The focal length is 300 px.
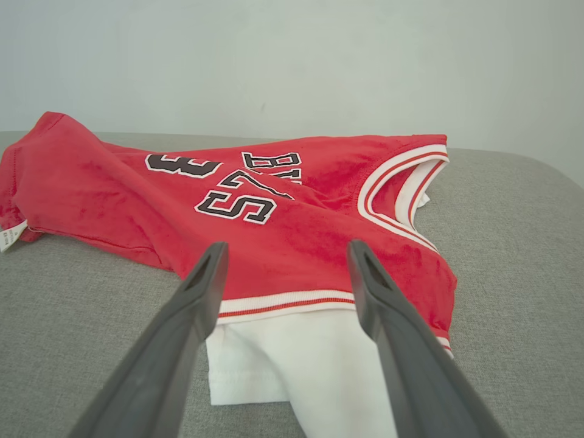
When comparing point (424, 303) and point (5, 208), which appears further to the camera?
point (5, 208)

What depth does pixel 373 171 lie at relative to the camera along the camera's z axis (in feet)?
0.939

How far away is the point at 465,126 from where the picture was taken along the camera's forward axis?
1.880 feet

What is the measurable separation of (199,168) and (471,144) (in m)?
0.546

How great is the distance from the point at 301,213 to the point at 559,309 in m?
0.205

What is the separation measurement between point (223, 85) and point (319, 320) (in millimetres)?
550

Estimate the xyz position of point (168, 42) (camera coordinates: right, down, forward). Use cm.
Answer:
(-22.6, -32.2, 56.7)

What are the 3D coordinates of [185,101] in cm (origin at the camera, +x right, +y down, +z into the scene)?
(-21.6, -23.6, 62.3)

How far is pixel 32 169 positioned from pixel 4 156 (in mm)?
54

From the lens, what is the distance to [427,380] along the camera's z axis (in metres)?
0.059

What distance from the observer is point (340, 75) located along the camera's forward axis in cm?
55.7

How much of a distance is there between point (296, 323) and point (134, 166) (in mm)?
230

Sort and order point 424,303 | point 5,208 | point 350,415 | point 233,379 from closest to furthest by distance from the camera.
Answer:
point 350,415, point 233,379, point 424,303, point 5,208

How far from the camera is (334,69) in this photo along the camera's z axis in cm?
55.3

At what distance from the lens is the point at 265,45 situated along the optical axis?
0.549 meters

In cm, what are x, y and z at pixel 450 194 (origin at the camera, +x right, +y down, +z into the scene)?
(17.2, -2.6, 32.1)

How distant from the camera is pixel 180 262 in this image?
0.214 m

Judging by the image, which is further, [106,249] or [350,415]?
[106,249]

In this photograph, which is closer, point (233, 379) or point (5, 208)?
point (233, 379)

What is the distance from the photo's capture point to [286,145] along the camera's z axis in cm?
33.5

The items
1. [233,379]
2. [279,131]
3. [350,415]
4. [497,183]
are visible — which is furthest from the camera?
[279,131]

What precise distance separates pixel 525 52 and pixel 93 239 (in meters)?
0.678

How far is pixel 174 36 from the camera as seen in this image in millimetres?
560
